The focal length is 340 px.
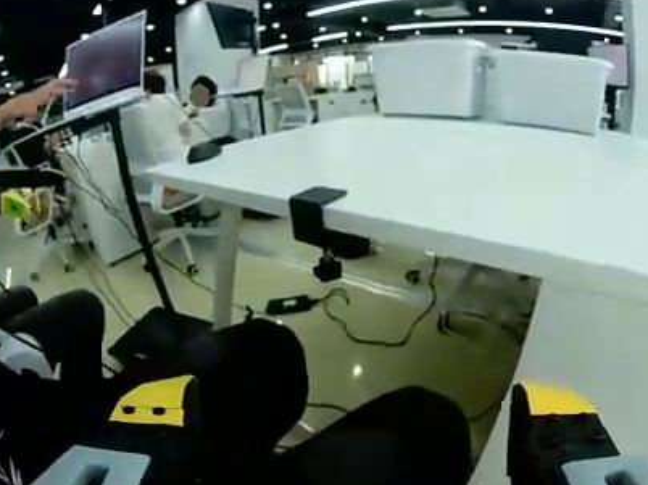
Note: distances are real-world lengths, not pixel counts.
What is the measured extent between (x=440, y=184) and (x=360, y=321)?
0.990 m

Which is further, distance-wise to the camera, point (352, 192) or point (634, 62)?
point (634, 62)

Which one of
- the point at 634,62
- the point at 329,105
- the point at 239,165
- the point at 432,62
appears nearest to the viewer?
the point at 239,165

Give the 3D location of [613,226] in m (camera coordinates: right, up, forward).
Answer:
(0.282, 0.011, 0.245)

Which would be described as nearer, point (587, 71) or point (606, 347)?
point (606, 347)

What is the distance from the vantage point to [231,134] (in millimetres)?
2408

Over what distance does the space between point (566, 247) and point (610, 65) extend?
0.908m

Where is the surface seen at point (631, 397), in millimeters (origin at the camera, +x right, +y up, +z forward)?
(289, -160, 202)

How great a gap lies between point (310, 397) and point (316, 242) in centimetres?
78.8

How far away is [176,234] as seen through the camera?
74.37 inches

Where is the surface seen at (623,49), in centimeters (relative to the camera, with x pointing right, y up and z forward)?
(221.1, 144.5, 148.5)

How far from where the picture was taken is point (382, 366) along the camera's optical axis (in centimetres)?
108.2

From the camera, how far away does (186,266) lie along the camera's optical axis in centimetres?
182.7

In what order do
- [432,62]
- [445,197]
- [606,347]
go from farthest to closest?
[432,62] → [445,197] → [606,347]

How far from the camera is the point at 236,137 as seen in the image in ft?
8.012

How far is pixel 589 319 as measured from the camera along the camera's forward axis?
0.219 meters

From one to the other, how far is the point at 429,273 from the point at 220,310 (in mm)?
981

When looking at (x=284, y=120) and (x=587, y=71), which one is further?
(x=284, y=120)

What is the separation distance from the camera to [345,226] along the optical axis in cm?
35.3

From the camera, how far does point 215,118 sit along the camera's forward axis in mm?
2272

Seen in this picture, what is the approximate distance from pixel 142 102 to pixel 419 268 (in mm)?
1732

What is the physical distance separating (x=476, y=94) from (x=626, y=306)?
101.9cm

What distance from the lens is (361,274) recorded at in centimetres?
161.9
